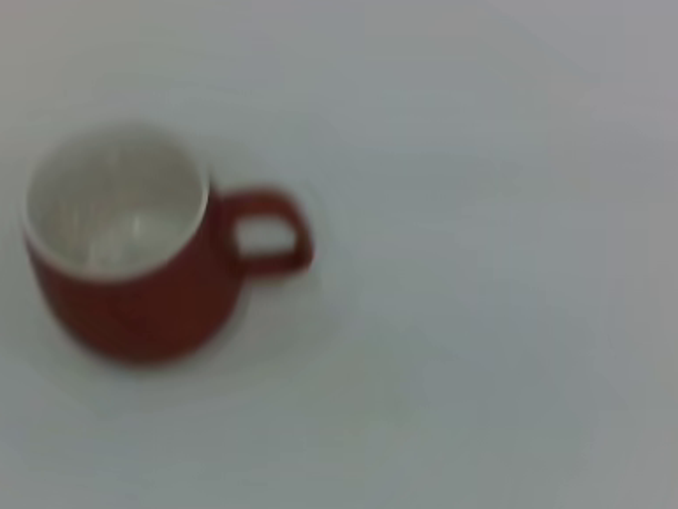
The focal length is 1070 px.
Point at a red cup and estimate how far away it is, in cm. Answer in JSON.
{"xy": [164, 284], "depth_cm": 42.7}
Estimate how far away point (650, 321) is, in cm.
47.6
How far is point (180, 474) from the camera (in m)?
0.475
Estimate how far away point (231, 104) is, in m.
0.545
